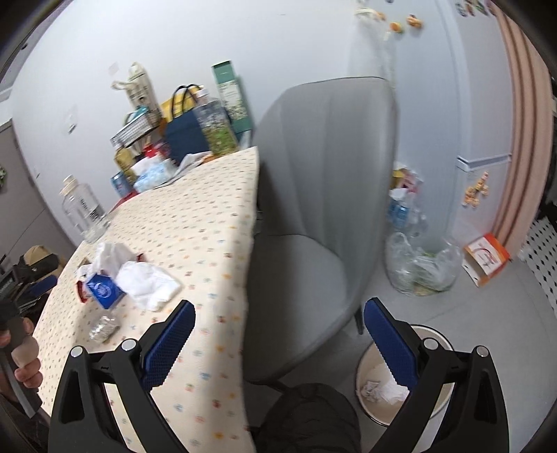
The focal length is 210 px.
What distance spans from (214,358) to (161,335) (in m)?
0.119

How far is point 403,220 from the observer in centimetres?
85.1

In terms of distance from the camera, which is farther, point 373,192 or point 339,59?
point 339,59

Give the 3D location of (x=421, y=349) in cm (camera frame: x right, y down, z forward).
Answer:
(5.5, 4.3, 6.1)

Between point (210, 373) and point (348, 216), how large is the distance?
0.399 m

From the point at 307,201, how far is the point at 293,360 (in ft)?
1.402

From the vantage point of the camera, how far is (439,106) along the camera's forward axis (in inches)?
20.29

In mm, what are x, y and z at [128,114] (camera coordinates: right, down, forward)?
(-753, -627, 742)

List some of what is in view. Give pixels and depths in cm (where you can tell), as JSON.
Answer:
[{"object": "bin", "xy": [369, 366]}, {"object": "grey chair", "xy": [324, 174], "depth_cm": 52.0}]

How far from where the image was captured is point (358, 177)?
37.1cm

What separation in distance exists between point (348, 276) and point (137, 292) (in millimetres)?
444

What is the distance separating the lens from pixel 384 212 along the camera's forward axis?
0.322 meters

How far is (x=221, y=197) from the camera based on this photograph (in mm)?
385

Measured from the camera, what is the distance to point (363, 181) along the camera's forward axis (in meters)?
0.344

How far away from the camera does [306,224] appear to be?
2.183 feet

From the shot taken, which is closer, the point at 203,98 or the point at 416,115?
the point at 203,98

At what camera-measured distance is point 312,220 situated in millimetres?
638

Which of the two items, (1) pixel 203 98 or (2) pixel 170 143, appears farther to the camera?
(2) pixel 170 143
